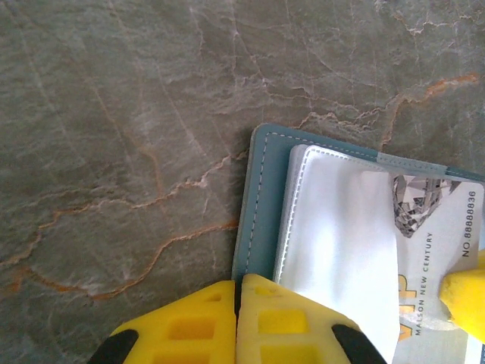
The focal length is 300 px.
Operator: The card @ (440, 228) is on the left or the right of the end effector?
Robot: For the card @ (440, 228), it's right.
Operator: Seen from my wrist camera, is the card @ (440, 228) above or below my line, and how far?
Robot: Offset is 9 millimetres up.
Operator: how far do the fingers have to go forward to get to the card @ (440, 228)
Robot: 23 millimetres forward.
